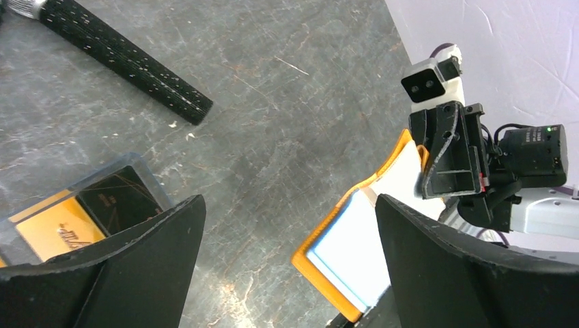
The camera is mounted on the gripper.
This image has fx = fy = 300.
Input: How far apart are the jaw tips and the black textured cylinder near (x=65, y=16)?
Output: 32.1cm
